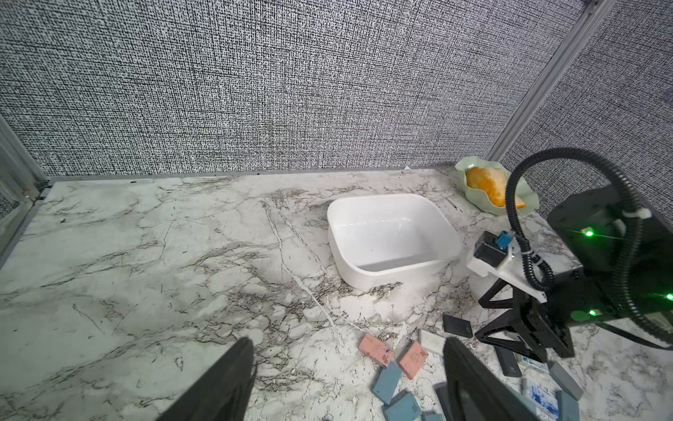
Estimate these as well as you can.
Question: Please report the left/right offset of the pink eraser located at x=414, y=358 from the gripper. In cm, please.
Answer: right 9.9

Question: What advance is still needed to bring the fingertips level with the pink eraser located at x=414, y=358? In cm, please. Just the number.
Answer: 14.8

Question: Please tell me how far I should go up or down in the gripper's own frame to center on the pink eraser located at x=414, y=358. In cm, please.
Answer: down 23.2

